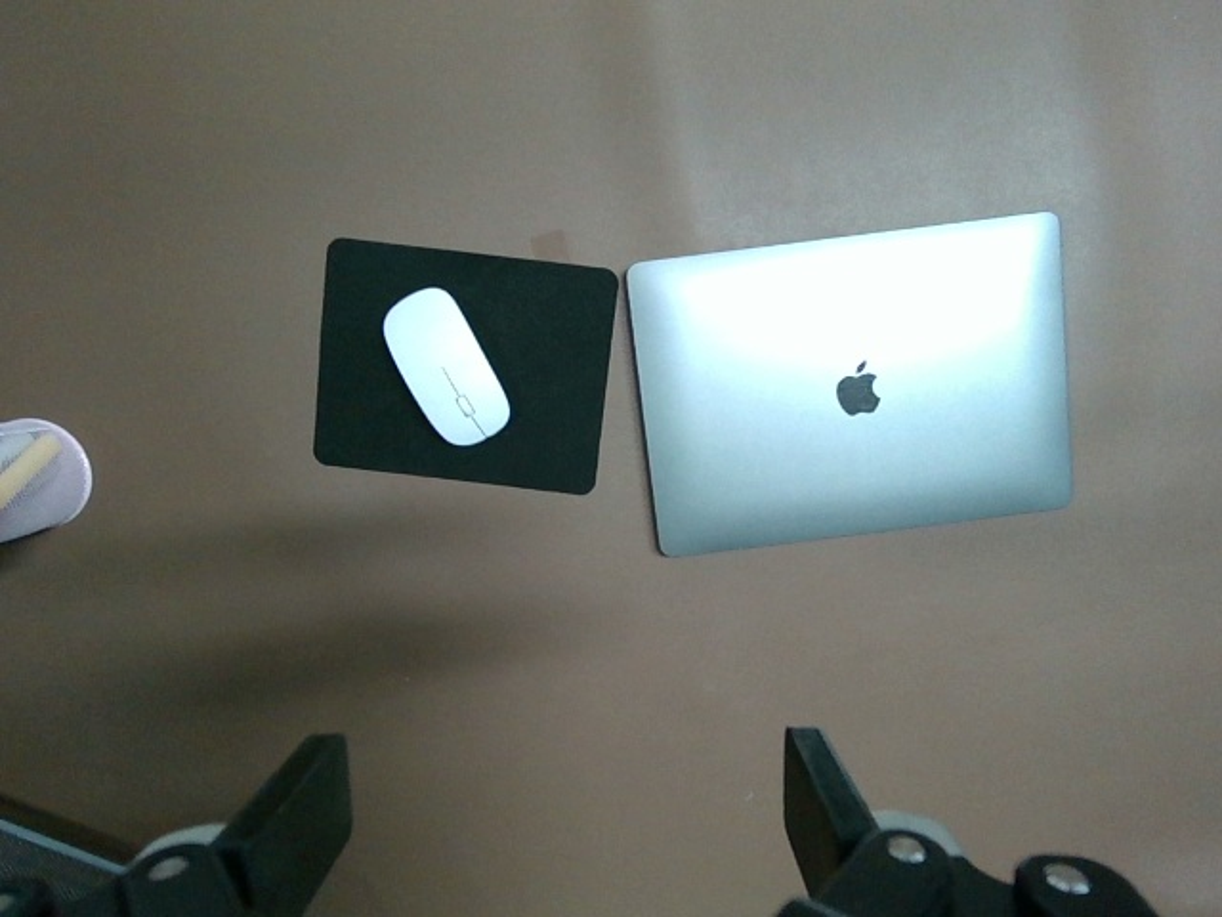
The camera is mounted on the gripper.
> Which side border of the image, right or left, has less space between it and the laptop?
right
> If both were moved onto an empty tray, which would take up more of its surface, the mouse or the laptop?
the laptop
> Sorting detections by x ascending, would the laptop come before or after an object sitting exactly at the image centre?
after
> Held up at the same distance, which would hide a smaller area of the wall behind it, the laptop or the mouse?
the mouse
